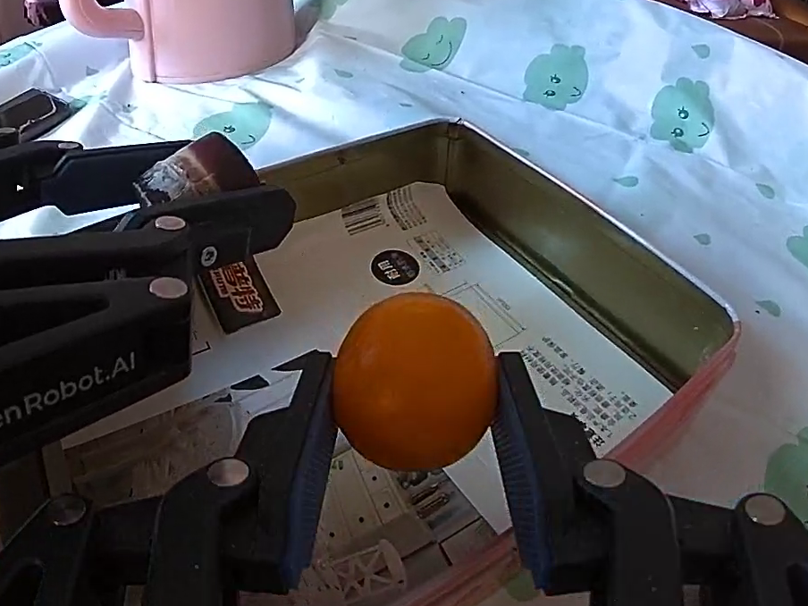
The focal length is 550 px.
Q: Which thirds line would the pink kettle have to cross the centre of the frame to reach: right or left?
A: right
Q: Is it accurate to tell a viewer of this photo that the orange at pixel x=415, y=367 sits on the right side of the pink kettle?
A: yes
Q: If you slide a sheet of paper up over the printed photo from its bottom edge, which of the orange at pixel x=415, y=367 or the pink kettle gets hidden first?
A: the orange
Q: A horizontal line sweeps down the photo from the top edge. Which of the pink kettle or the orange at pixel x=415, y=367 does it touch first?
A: the pink kettle
